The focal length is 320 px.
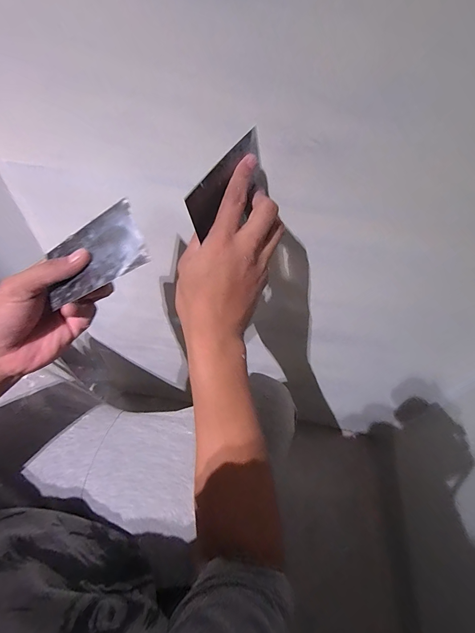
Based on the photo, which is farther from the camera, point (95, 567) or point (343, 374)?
point (343, 374)

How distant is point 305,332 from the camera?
56.2 cm

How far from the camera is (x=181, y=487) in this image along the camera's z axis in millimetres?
423

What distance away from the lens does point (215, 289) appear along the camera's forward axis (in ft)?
0.97

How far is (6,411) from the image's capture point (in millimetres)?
442

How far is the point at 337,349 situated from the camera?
59.3 cm

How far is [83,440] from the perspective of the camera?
0.44 m

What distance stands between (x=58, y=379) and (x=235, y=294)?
0.34m

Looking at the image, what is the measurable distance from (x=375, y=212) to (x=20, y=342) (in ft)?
1.36

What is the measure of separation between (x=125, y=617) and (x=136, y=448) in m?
0.17

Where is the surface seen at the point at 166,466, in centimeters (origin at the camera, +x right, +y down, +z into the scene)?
(-9.3, 19.7, 42.9)

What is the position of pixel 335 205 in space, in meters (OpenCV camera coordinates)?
(0.121, -0.137, 0.396)

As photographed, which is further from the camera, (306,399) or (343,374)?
(306,399)

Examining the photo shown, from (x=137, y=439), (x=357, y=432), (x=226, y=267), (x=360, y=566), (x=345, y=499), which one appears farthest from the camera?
(x=357, y=432)

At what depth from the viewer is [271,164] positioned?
0.35 m

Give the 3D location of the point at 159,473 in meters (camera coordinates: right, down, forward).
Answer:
(-0.102, 0.205, 0.425)

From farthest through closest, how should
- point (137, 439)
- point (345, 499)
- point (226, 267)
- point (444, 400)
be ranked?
point (345, 499) → point (444, 400) → point (137, 439) → point (226, 267)

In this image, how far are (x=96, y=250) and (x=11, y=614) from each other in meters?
0.32

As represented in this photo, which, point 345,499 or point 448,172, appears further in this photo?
point 345,499

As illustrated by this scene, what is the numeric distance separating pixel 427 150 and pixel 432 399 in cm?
51.3

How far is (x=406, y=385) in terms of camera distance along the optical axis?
2.140 feet

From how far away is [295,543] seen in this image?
84.0cm

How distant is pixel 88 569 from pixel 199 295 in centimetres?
31.4
